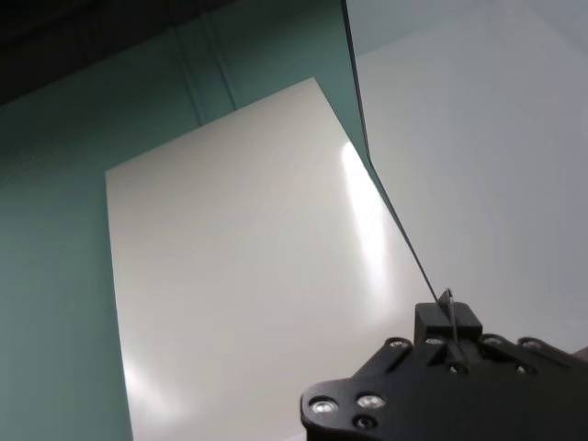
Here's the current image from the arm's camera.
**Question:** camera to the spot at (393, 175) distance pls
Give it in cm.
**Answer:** about 98.3 centimetres

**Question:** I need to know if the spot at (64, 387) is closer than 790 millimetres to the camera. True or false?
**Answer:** false

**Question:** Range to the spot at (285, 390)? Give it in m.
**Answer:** about 1.479 metres

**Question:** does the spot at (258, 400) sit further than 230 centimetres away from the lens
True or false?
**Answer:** false

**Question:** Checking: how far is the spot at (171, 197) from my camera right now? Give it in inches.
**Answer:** about 76.2 inches

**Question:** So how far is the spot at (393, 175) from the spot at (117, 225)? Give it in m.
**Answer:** about 1.258 metres

